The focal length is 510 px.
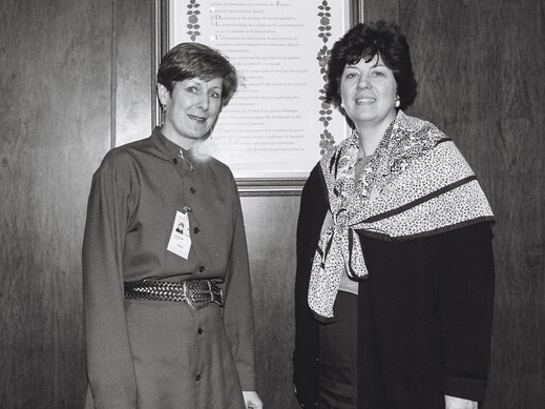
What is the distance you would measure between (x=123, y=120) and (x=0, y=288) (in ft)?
2.61

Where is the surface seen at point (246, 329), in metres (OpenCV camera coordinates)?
(-0.08, 0.40, 1.60)

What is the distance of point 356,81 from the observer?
1.58 meters

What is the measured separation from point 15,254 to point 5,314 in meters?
0.23

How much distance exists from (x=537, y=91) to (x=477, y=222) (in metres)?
1.01

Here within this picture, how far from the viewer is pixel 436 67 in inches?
79.7

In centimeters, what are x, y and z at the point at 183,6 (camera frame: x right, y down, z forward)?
(-35, -76, 196)

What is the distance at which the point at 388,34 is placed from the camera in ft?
5.10

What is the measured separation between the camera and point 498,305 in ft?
6.58

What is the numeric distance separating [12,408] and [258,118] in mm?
1451

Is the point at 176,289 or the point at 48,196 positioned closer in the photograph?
the point at 176,289

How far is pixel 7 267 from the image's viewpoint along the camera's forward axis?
6.33 feet

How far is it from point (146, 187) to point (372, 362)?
2.59 ft

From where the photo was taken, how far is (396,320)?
1.34 m

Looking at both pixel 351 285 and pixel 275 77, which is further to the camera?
pixel 275 77

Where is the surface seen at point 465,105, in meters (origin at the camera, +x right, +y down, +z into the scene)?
(0.77, -0.39, 2.02)

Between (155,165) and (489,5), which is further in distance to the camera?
(489,5)

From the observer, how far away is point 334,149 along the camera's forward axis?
1704 millimetres

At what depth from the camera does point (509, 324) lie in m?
2.00

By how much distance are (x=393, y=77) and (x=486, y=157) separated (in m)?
0.70

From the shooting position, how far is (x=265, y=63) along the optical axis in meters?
1.98
